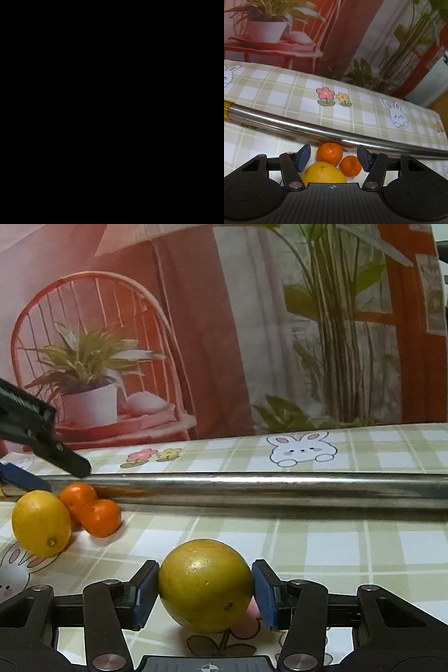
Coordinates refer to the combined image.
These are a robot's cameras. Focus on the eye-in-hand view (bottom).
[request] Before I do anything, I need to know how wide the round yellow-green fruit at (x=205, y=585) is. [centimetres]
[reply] 4.1 cm
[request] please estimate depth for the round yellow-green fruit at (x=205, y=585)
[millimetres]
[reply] 124 mm
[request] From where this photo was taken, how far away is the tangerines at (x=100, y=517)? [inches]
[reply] 10.3 in
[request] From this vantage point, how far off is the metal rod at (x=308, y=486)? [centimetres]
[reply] 22.7 cm
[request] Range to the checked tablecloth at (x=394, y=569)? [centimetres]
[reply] 17.0 cm
